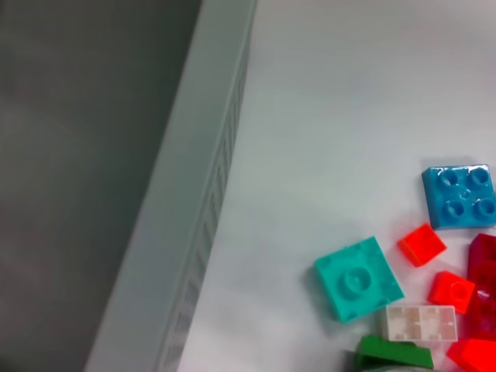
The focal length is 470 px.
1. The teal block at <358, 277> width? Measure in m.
The teal block at <358, 277>: about 0.033 meters.
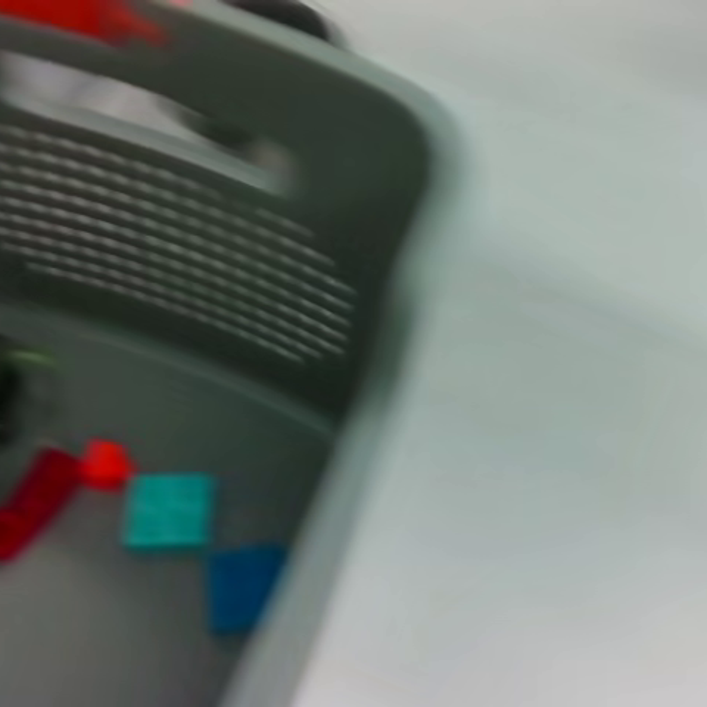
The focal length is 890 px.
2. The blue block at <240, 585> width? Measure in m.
The blue block at <240, 585>: about 0.025 meters.
